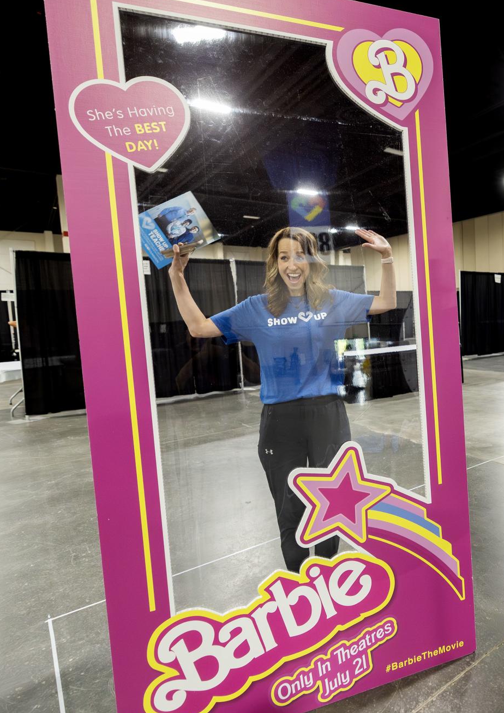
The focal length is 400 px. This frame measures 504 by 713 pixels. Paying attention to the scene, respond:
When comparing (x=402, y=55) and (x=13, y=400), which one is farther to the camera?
(x=13, y=400)

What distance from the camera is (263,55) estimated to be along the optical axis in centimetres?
95

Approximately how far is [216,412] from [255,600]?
1839mm

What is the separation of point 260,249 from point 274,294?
0.12 meters

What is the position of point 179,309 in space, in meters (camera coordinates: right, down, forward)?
(-0.17, -0.11, 0.95)

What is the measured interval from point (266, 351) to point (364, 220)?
433mm

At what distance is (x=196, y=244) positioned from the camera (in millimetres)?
925

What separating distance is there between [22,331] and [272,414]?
18.0 ft

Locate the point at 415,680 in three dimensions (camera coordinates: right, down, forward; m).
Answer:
(0.49, 0.97, 1.20)

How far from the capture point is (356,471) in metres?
1.07

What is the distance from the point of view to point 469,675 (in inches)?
47.9

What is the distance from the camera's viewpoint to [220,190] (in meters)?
0.93

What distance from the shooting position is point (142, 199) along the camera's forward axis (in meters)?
0.87

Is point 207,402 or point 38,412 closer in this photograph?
point 207,402

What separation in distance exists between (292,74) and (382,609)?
1.44 meters

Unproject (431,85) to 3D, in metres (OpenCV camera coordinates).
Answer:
(0.49, -0.74, 1.09)

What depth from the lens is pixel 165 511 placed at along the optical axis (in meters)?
0.93

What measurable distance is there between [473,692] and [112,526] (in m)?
1.15

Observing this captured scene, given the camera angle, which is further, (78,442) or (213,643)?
(78,442)

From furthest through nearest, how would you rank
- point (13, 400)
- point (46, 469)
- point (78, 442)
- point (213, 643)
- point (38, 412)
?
1. point (13, 400)
2. point (38, 412)
3. point (78, 442)
4. point (46, 469)
5. point (213, 643)

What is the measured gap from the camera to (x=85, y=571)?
1924 mm

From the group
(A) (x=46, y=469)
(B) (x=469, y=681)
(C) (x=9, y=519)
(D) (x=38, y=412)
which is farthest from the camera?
(D) (x=38, y=412)

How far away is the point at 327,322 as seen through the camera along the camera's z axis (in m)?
1.02
